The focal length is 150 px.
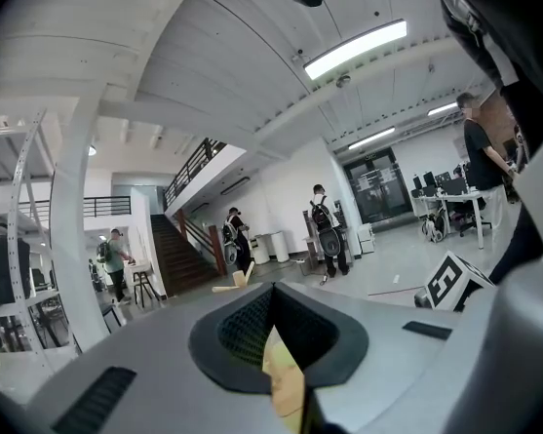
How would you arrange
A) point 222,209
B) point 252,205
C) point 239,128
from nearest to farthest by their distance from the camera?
1. point 239,128
2. point 252,205
3. point 222,209

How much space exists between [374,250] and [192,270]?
14.157ft

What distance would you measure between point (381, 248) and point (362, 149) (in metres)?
3.084

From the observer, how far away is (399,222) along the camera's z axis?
160.69 inches

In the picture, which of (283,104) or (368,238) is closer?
(283,104)

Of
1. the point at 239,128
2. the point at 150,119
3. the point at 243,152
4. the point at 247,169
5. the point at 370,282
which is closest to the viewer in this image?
the point at 150,119

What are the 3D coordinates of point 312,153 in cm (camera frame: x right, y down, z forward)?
(92.9, -143.9, 309.5)

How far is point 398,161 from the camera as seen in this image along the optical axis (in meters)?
3.832

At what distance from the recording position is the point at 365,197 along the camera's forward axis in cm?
471.6

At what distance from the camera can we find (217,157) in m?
3.031

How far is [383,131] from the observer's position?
96.00 inches

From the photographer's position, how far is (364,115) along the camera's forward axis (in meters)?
2.446

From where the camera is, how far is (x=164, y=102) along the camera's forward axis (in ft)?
3.940

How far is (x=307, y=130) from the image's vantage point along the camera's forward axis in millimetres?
2686

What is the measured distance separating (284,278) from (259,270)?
3.057 feet

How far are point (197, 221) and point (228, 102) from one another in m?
4.814

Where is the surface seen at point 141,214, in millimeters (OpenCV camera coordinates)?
(-2584, -33, 2388)

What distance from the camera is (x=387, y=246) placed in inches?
110.27

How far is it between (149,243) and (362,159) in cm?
649.8

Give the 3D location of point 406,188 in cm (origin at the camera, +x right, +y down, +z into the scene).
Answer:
(454.5, -91.4, 386.8)

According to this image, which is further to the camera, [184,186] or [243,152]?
[184,186]

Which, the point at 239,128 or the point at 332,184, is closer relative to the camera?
the point at 239,128

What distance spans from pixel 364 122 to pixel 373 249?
2.949 metres
